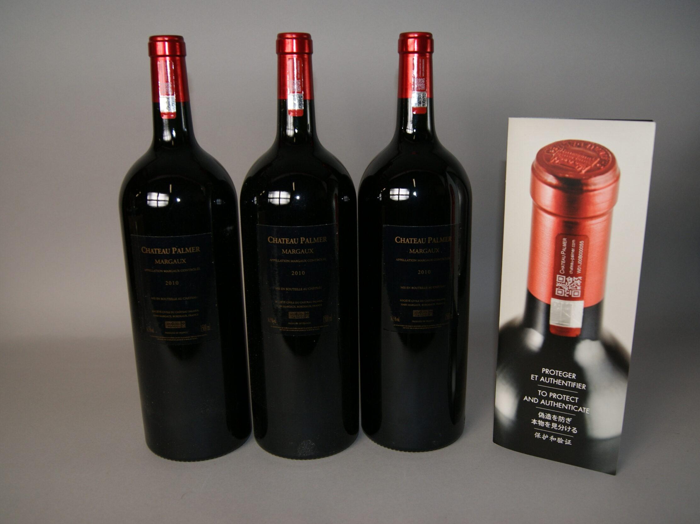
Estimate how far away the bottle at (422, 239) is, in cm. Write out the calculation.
Edge pixels: (414, 31), (414, 450)
True size ≈ 37.4 cm
Size in pixels = 450 − 31 = 419 px
Focal length ≈ 610 px
Depth = focal length × true size ÷ size in pixels = 610 × 37.4 ÷ 419 = 54.4 cm
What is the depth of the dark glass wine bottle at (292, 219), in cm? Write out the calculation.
Edge pixels: (294, 32), (303, 458)
True size ≈ 37.2 cm
Size in pixels = √((303 − 294)² + (458 − 32)²) = 426 px
Depth = focal length × true size ÷ size in pixels = 610 × 37.2 ÷ 426 = 53.3 cm
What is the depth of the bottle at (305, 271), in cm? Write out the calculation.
Edge pixels: (300, 32), (297, 457)
True size ≈ 37.3 cm
Size in pixels = √((300 − 297)² + (457 − 32)²) = 425 px
Depth = focal length × true size ÷ size in pixels = 610 × 37.3 ÷ 425 = 53.5 cm
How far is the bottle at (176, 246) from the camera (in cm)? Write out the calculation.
Edge pixels: (167, 34), (194, 460)
True size ≈ 37.6 cm
Size in pixels = √((194 − 167)² + (460 − 34)²) = 427 px
Depth = focal length × true size ÷ size in pixels = 610 × 37.6 ÷ 427 = 53.7 cm
